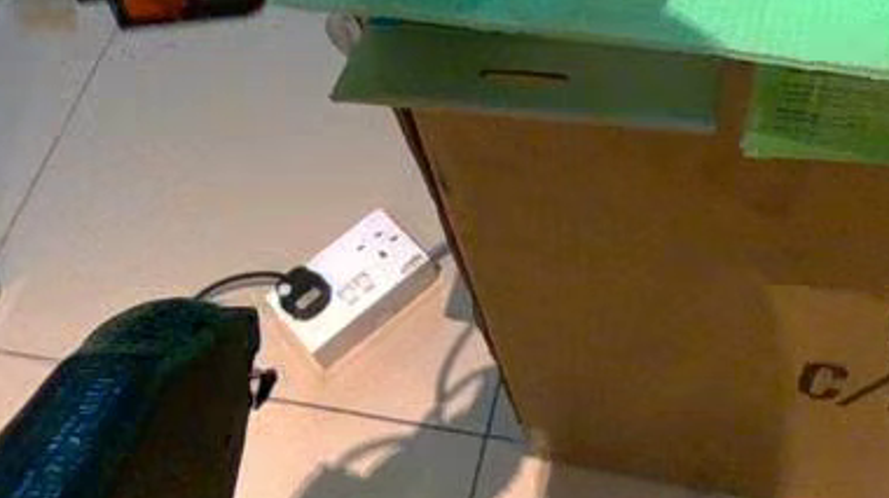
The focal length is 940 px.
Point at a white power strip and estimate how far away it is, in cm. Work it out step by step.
Location: (356, 272)
Edges: (291, 336), (411, 238)
Apparent size = √((411 - 291)² + (336 - 238)²) = 155 px
Actual size ≈ 13.4 cm
Depth = focal length · actual size / apparent size = 940 · 13.4 / 155 = 81.3 cm
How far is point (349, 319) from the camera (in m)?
0.820
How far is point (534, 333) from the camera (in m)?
0.547
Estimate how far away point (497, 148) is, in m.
0.390
